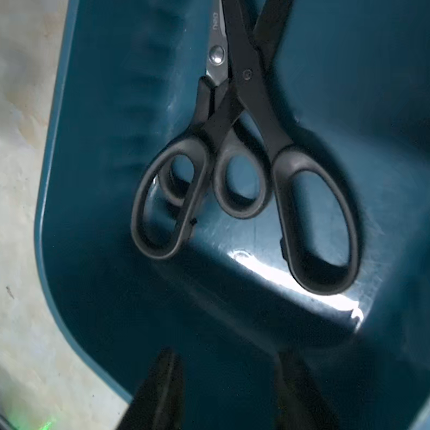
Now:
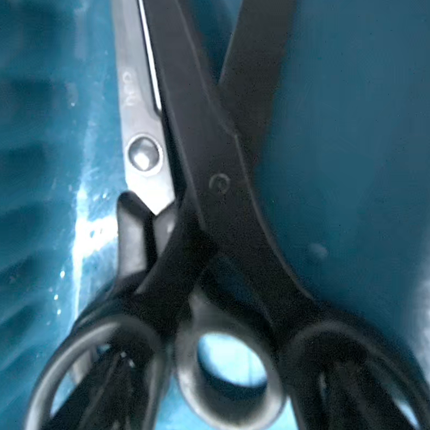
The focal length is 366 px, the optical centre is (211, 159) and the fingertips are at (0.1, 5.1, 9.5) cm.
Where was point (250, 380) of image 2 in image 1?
[254, 189]
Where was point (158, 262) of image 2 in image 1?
[214, 113]
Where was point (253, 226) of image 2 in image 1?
[262, 98]
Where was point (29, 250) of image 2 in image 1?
[153, 103]
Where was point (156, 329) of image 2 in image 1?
[208, 148]
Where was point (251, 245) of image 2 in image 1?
[261, 108]
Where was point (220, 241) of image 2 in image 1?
[245, 104]
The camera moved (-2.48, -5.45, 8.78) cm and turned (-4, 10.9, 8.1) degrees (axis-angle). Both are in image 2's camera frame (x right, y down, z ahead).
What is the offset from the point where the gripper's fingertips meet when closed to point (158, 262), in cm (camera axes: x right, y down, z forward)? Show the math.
Match in image 1: (214, 113)
Lens distortion: small, but non-square pixels can throw off triangulation
Estimated depth ≈ 8.9 cm
Right of the camera ≈ -1.3 cm
Down from the camera ≈ 2.3 cm
From the fingertips = (right, down, depth) - fingertips = (-1.3, 2.3, 8.9) - (0.1, 5.1, 9.5) = (-1.4, -2.8, -0.6) cm
Between the fingers? no
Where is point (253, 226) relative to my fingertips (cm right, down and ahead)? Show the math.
Match in image 1: (262, 98)
Lens distortion: small, but non-square pixels can throw off triangulation
Estimated depth ≈ 8.1 cm
Right of the camera = (x - centre x) · depth / focal length = (253 - 211) · 8.1 / 366 = 0.9 cm
Down from the camera = (y - centre y) · depth / focal length = (226 - 159) · 8.1 / 366 = 1.5 cm
From the fingertips = (right, down, depth) - fingertips = (0.9, 1.5, 8.1) - (0.1, 5.1, 9.5) = (0.8, -3.6, -1.4) cm
Between the fingers? no
